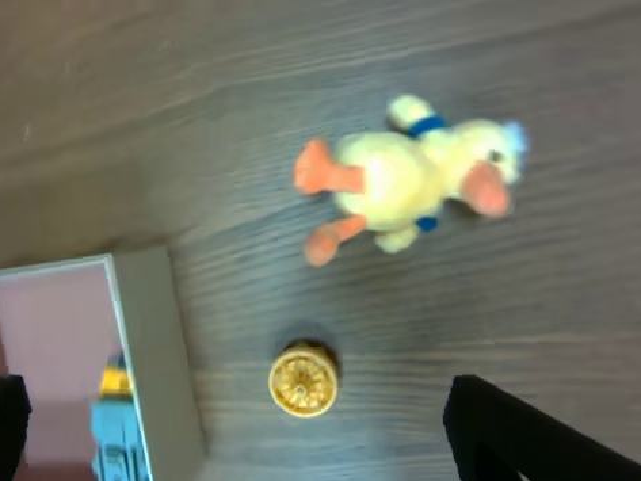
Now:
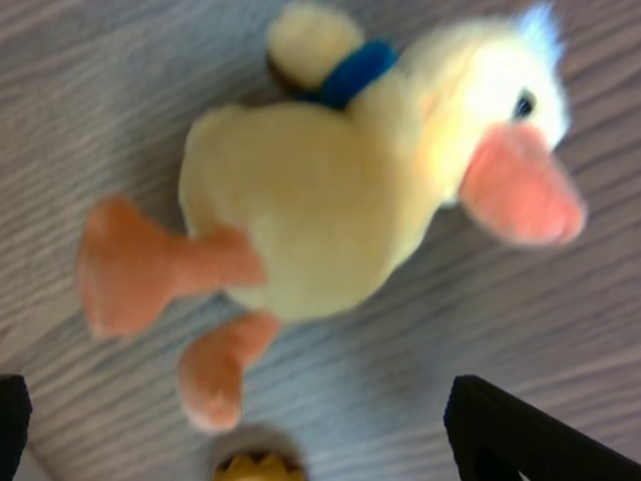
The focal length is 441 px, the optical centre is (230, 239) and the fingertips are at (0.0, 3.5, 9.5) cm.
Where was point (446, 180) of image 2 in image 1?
[454, 180]
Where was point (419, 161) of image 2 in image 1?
[444, 168]
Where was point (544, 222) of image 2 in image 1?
[492, 201]
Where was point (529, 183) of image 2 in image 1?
[488, 183]
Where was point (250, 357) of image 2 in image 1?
[345, 236]
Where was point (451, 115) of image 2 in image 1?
[463, 152]
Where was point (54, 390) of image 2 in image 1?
[209, 268]
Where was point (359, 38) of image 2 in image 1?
[431, 113]
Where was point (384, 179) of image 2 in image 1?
[426, 167]
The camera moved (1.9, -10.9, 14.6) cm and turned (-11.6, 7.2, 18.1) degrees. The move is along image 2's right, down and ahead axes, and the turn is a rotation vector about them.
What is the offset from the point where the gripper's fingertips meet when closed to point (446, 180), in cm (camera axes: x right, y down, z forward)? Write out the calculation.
Same point in image 1: (454, 180)
Lens distortion: small
With the camera's turn undone = (454, 180) rotated by (11.6, -7.2, -18.1) degrees = (357, 32)
Parallax in y = 32 - 180 = -148 px
Pixels from centre = 32 - 239 = -207 px
Depth = (focal length × move down - pixels from centre × move ahead) / parallax = (441 × (-10.9) - (-207) × 14.6) / (-148) = (-4806.9 - (-3022.2)) / (-148) = -1784.7 / (-148) = 12.1 cm
Right of the camera = (x - centre x) × depth / focal length = (446 - 230) × 12.1 / 441 = 5.9 cm
Down from the camera = (y - centre y) × depth / focal length = (180 - 239) × 12.1 / 441 = -1.6 cm
From the fingertips = (right, down, depth) - fingertips = (5.9, -1.6, 12.1) - (0.0, 3.5, 9.5) = (5.9, -5.1, 2.6) cm
Between the fingers? no
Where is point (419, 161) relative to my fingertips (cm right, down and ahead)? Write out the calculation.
Same point in image 1: (444, 168)
Lens distortion: small
With the camera's turn undone = (444, 168) rotated by (11.6, -7.2, -18.1) degrees = (345, 22)
Parallax in y = 22 - 161 = -139 px
Pixels from centre = 22 - 239 = -217 px
Depth = (focal length × move down - pixels from centre × move ahead) / parallax = (441 × (-10.9) - (-217) × 14.6) / (-139) = (-4806.9 - (-3168.2)) / (-139) = -1638.7 / (-139) = 11.8 cm
Right of the camera = (x - centre x) × depth / focal length = (419 - 230) × 11.8 / 441 = 5.1 cm
Down from the camera = (y - centre y) × depth / focal length = (161 - 239) × 11.8 / 441 = -2.1 cm
From the fingertips = (right, down, depth) - fingertips = (5.1, -2.1, 11.8) - (0.0, 3.5, 9.5) = (5.1, -5.6, 2.3) cm
Between the fingers? no
